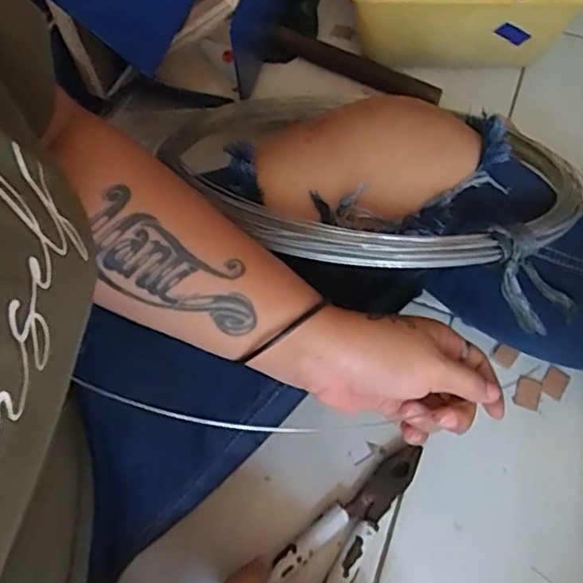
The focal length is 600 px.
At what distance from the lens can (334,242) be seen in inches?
13.85

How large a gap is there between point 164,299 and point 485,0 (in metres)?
0.419

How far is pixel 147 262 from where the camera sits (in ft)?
1.062

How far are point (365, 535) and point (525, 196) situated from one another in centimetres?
26.4

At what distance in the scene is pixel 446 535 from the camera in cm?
45.2

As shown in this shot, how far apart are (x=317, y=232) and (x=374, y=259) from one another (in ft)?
0.125

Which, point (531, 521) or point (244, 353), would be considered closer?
point (244, 353)

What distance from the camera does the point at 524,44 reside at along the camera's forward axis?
0.600 metres

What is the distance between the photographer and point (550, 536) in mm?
448

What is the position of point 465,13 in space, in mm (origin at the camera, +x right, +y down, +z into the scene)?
(166, -265, 543)

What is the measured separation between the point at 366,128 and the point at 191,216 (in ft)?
0.483

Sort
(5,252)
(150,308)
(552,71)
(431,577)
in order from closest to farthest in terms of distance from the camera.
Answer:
(5,252) < (150,308) < (431,577) < (552,71)

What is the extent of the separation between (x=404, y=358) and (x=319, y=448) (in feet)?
0.565

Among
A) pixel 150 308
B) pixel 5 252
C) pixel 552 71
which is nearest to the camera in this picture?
pixel 5 252

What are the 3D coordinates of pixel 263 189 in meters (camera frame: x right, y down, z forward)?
(-0.018, -0.068, 0.398)

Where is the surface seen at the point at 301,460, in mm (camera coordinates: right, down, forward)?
(9, 126, 473)

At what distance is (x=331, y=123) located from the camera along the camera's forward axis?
414 mm

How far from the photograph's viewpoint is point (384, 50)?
60.5 centimetres

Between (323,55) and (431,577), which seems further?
(323,55)

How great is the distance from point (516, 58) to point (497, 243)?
36.9cm

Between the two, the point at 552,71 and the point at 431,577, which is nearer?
the point at 431,577

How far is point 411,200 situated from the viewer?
0.402 m

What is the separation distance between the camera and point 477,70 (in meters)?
0.639
